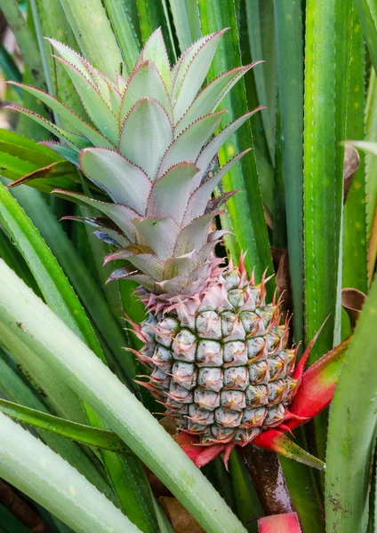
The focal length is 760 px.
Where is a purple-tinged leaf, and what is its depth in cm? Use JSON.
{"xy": [68, 115], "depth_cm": 52.7}
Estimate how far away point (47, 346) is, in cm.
42.8
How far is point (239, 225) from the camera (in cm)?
66.2
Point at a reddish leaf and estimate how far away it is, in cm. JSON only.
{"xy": [317, 385], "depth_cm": 57.0}
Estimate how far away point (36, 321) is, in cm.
42.5
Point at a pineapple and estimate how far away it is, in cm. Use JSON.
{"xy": [178, 235], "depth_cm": 54.5}
